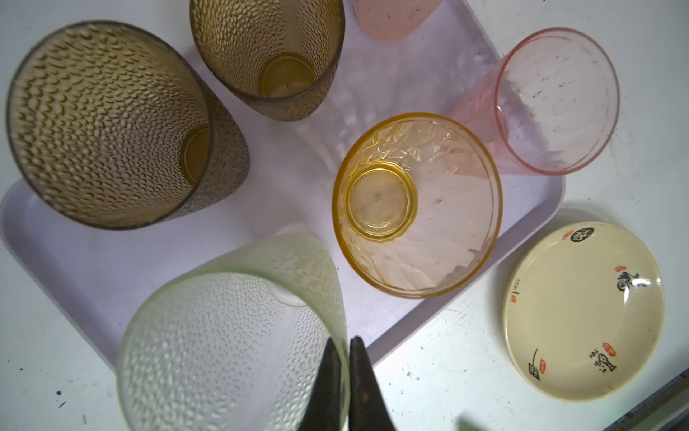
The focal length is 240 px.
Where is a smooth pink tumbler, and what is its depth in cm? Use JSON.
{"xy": [556, 101], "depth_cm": 16.4}
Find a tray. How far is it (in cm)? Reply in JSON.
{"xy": [97, 270], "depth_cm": 19.0}
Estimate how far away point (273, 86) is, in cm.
19.0
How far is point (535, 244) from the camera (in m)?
0.203
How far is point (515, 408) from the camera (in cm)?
23.1
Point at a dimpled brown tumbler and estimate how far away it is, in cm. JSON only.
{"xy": [127, 144], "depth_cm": 14.0}
